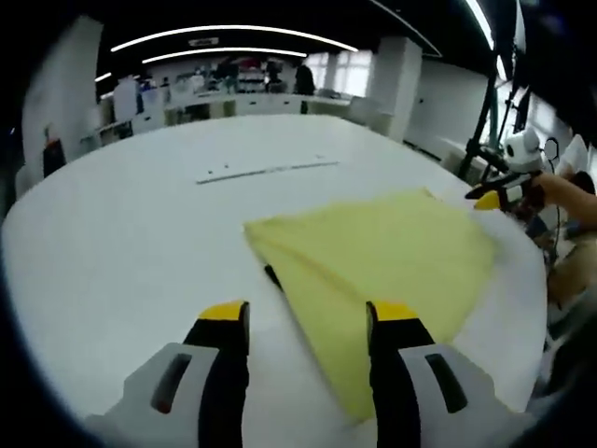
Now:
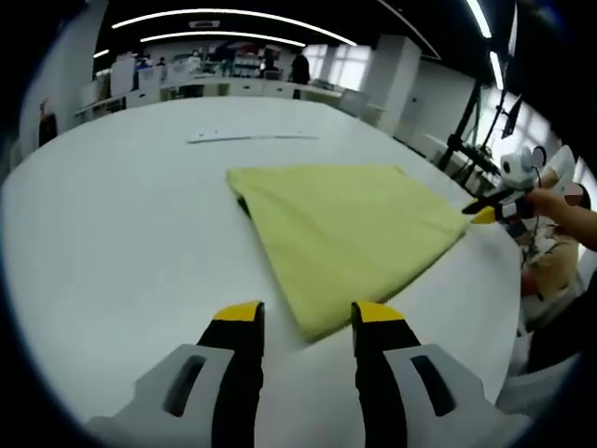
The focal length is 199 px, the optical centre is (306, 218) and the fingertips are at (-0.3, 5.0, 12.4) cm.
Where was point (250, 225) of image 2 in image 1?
[280, 294]
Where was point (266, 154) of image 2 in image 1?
[286, 194]
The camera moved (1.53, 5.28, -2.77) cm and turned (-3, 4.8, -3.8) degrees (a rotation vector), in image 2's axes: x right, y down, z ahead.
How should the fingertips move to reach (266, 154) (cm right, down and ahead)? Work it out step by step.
Match in image 1: (286, 194)
Lens distortion: too large to triangulate
Estimated depth ≈ 31.1 cm
Right of the camera ≈ -6.7 cm
Down from the camera ≈ -10.6 cm
From the fingertips = (right, down, depth) - fingertips = (-6.7, -10.6, 31.1) - (-0.3, 5.0, 12.4) = (-6.4, -15.6, 18.7) cm
Between the fingers? no
